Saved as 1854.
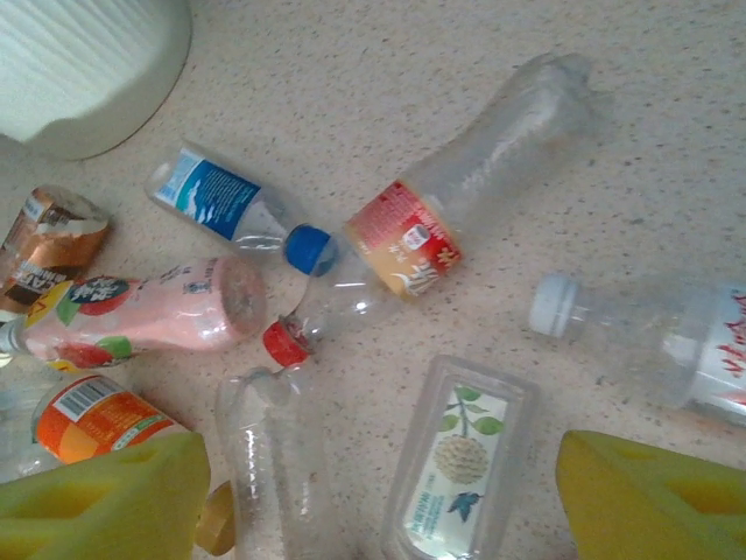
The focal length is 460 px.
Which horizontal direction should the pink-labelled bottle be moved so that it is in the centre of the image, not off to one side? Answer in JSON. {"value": "right"}
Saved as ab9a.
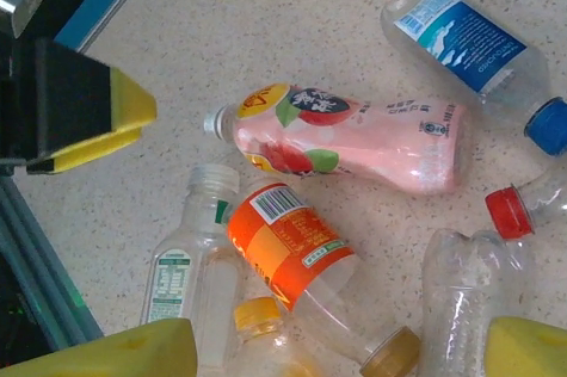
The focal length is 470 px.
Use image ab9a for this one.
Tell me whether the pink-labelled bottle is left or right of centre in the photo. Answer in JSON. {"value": "right"}
